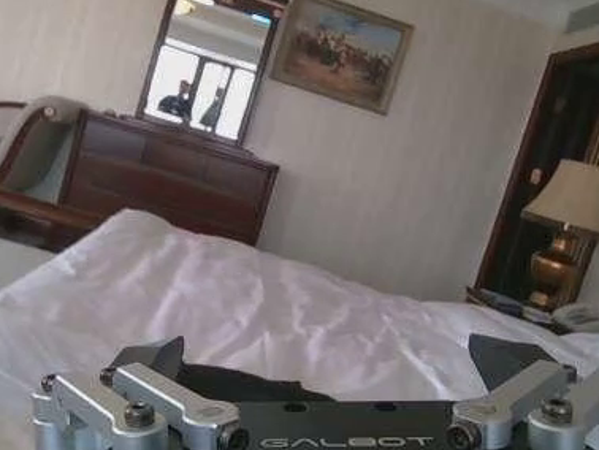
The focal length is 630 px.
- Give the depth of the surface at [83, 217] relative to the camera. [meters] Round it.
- I'd estimate 2.09 meters.
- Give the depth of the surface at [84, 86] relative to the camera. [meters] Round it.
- Depth: 3.86 meters.
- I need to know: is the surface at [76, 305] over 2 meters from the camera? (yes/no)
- No
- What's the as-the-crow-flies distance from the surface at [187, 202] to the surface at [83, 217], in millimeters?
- Estimated: 1492 millimeters.
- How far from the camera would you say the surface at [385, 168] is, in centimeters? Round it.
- Depth: 415 centimeters.
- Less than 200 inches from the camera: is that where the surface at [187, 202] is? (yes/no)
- Yes
